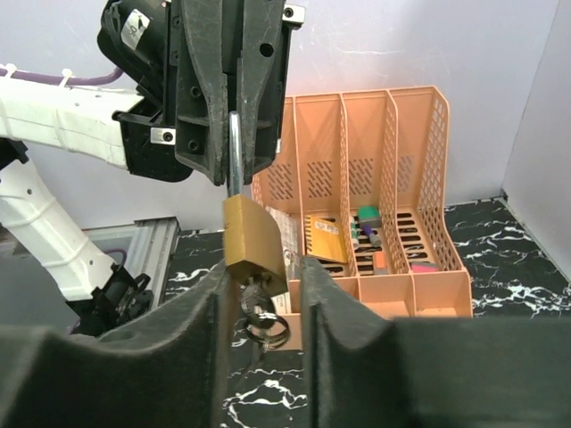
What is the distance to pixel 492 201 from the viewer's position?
0.83m

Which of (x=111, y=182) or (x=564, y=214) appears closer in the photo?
(x=564, y=214)

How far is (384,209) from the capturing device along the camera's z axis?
2.468 feet

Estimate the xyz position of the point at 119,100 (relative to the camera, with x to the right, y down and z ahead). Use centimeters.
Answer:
(-14.7, -10.1, 34.4)

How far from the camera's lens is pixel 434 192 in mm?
692

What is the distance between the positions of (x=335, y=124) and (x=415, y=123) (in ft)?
0.48

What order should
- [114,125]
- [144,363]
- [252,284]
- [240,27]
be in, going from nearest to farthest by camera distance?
1. [144,363]
2. [252,284]
3. [240,27]
4. [114,125]

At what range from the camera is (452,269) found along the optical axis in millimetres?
626

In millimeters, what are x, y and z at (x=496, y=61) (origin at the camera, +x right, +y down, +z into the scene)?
(384, -279, 698)

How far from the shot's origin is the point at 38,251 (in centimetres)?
48.4

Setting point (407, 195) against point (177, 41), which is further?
point (407, 195)

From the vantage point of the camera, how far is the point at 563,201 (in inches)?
26.78

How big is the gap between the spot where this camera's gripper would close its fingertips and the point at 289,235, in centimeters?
59.7

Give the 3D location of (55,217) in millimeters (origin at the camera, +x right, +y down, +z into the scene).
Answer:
(-287, 4, 482)

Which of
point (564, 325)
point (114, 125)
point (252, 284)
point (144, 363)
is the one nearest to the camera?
point (564, 325)

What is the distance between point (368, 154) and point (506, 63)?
29.7 centimetres

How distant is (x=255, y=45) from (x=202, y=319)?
153mm

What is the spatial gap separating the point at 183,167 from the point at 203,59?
0.522 ft

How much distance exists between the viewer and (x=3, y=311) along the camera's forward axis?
0.70 metres

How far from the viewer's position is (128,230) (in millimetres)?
858

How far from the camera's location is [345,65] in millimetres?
687

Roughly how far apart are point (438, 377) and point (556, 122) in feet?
2.67

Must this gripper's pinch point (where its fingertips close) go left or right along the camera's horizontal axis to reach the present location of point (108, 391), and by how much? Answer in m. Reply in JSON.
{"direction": "left", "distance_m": 0.016}

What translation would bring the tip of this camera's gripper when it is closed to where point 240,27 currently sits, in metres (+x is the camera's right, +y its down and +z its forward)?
(-0.017, -0.120, 0.059)

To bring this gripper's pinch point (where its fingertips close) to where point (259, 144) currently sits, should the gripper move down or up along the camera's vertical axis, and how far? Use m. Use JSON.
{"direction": "up", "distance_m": 0.059}

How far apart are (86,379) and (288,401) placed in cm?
54.3

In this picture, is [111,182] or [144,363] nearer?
[144,363]
